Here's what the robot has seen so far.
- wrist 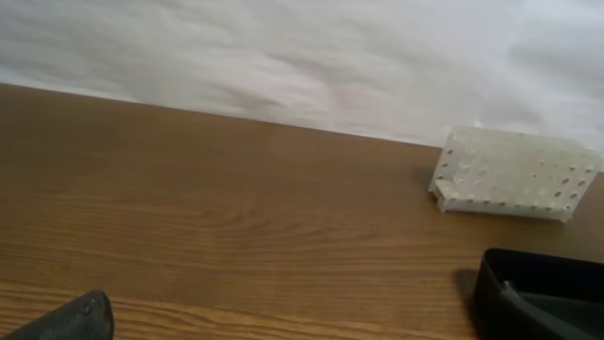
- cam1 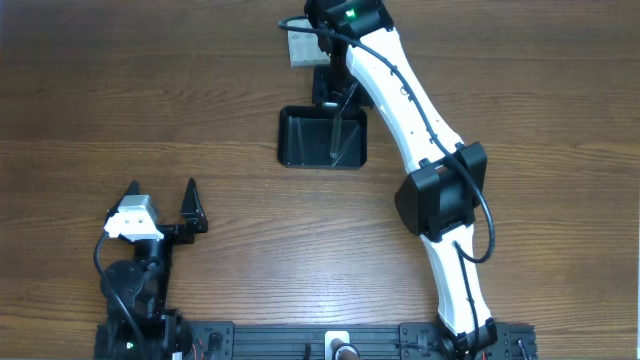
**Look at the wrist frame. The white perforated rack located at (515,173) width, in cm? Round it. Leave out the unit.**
10

